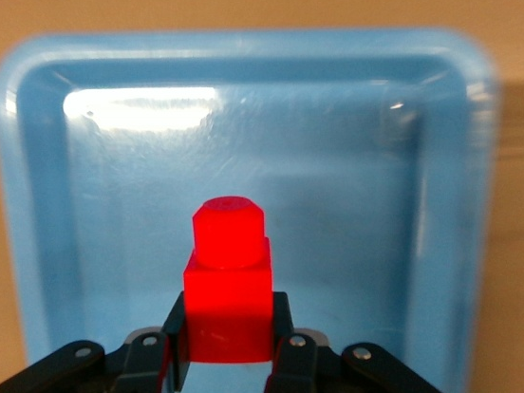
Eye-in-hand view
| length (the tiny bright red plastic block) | 2.3 in |
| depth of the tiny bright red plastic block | 5.0 in |
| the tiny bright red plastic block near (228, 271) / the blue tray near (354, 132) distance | 5.3 in |
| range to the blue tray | 8.8 in |
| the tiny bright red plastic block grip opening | 1.2 in |
